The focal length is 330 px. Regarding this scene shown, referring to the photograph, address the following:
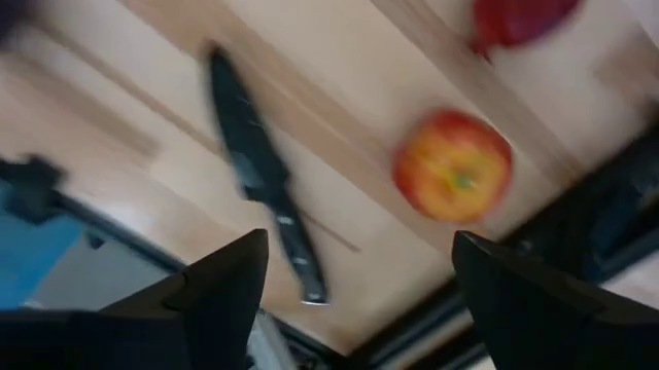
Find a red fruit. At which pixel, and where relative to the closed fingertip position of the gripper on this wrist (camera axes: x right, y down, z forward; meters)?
[515,21], offset (0.073, -0.094, 0.040)

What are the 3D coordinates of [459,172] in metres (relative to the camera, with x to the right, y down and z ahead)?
(0.064, -0.008, 0.165)

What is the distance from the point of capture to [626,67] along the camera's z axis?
0.190m

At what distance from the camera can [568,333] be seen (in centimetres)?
6.1

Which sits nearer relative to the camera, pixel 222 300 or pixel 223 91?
pixel 222 300

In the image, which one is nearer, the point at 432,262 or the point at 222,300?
the point at 222,300

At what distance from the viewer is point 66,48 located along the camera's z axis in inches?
7.55

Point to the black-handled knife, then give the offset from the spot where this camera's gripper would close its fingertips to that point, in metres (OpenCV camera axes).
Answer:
(257,176), offset (-0.056, -0.026, 0.101)

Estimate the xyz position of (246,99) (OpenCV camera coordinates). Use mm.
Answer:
(-50, -52, 197)

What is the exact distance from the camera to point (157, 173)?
0.744 feet

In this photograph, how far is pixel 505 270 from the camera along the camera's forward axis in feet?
0.257

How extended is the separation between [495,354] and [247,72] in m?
0.181

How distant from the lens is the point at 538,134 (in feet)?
0.686

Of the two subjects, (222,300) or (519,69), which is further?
(519,69)

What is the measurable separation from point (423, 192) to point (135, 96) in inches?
7.10

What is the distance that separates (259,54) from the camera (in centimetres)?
19.1

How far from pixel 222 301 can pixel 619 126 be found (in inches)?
9.85

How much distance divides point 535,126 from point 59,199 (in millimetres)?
326

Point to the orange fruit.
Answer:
[452,168]

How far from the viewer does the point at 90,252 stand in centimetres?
25.7
